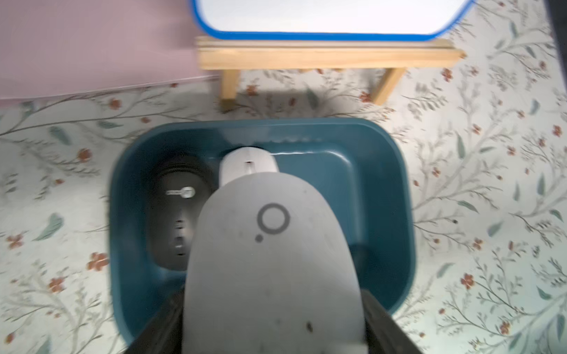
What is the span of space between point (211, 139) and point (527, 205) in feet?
1.39

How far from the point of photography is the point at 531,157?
349 mm

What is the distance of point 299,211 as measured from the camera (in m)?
0.08

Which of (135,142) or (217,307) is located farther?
(135,142)

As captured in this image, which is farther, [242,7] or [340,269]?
[242,7]

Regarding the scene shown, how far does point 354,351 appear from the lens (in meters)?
0.07

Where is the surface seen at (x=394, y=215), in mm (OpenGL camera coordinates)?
(102, -33, -225)

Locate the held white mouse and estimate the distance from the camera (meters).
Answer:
(271, 268), 0.072 meters

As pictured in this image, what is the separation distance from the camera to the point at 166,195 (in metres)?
0.19

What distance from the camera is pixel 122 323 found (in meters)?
0.15

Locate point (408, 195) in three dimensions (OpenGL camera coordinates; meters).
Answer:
(0.110, -0.015, -0.216)

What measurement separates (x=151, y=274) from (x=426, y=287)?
304mm

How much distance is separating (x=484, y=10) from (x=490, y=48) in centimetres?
5.2

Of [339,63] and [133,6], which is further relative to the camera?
[133,6]

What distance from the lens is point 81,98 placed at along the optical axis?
20.7cm

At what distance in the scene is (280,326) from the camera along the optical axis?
0.07 metres

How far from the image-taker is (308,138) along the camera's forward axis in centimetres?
24.4

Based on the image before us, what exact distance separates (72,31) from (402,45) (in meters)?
0.29
